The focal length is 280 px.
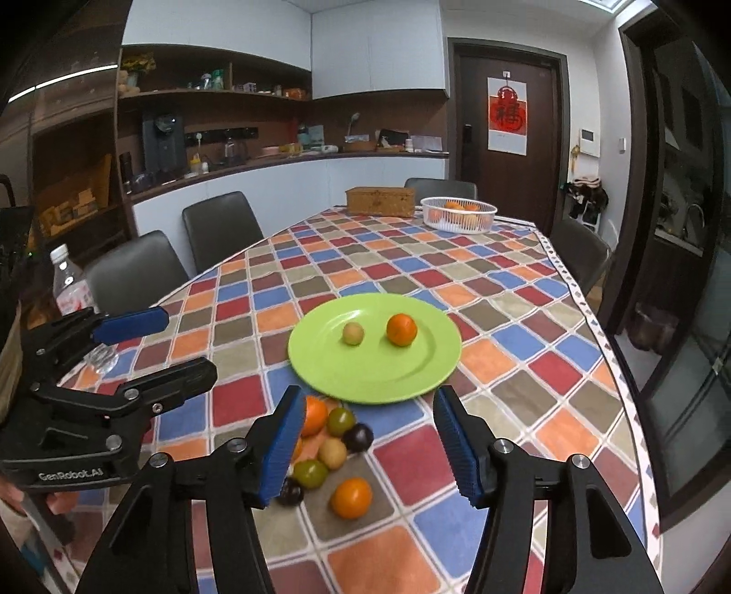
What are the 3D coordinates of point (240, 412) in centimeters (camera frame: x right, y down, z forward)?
(-14.3, 10.8, 27.5)

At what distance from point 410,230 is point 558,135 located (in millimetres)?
1943

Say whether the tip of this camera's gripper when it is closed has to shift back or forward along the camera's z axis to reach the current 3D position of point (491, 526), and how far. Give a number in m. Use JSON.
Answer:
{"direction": "back", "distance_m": 0.081}

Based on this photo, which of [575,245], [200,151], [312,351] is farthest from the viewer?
[200,151]

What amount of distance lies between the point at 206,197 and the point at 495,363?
4.240ft

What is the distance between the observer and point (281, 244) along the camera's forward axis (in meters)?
0.77

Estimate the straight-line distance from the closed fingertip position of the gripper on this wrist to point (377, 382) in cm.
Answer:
18.4

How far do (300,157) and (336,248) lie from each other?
1345 millimetres

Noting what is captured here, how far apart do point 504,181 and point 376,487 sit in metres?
2.44

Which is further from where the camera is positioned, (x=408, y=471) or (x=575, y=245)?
(x=575, y=245)

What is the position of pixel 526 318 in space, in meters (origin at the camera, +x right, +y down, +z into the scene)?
(0.258, 0.006, 0.414)

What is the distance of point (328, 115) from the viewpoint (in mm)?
1963

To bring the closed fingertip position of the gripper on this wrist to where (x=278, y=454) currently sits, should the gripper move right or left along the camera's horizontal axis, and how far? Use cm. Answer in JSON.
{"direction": "left", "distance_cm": 3.2}

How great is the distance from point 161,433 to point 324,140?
2.50 metres

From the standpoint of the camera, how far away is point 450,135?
1.78 metres

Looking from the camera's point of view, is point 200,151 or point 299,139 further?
point 299,139

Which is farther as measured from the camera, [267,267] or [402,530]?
[267,267]

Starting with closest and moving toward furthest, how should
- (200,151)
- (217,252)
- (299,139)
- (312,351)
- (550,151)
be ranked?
(312,351) → (217,252) → (200,151) → (550,151) → (299,139)

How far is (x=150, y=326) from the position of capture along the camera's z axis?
0.495ft

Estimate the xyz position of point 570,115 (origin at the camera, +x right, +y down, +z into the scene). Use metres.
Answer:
(1.527, -1.517, 1.309)

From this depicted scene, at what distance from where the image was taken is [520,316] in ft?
1.38

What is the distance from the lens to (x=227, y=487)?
2.28 inches

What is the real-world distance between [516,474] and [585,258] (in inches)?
27.04

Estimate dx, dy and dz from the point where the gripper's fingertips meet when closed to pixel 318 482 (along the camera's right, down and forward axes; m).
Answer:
(-0.043, 0.100, 0.069)

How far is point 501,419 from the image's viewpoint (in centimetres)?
25.9

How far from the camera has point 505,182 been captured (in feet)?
6.48

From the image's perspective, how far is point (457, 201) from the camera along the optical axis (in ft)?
3.13
